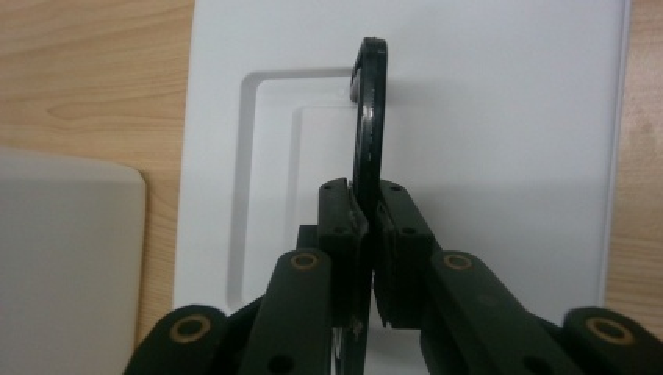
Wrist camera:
viewer distance to the white plastic lid at (x=438, y=117): 134 millimetres
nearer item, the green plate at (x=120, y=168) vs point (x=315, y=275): not in view
